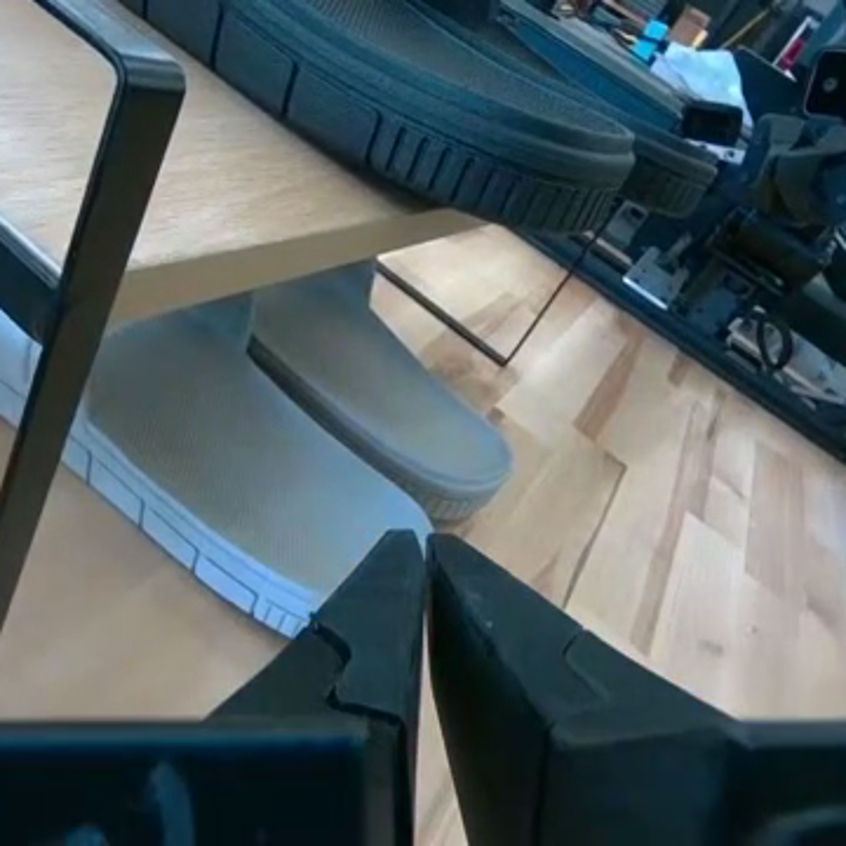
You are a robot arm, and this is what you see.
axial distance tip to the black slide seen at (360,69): 100 millimeters.
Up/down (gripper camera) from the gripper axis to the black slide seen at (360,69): Up.
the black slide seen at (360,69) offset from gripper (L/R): Left: 9 millimeters.
